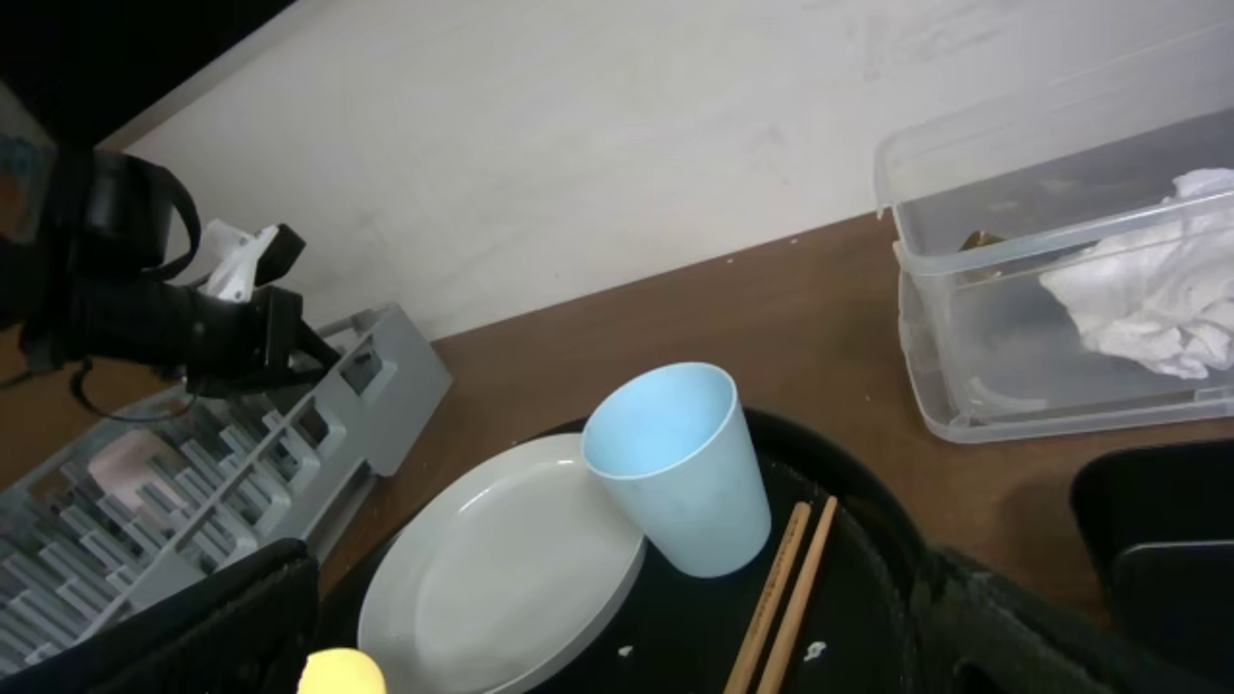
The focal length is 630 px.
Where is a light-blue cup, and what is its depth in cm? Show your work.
Pixel: (666, 434)
Endpoints: (646, 374), (704, 578)
Apparent size = sqrt((704 - 646)**2 + (578 - 374)**2) = 212 px
Physical size ~ 10.2 cm
Depth = focal length * physical size / apparent size = 630 * 10.2 / 212 = 30.3 cm
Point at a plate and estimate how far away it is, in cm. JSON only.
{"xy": [508, 571], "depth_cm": 37.3}
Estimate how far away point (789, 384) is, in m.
0.413
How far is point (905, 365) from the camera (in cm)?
37.9
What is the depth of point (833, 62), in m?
0.512
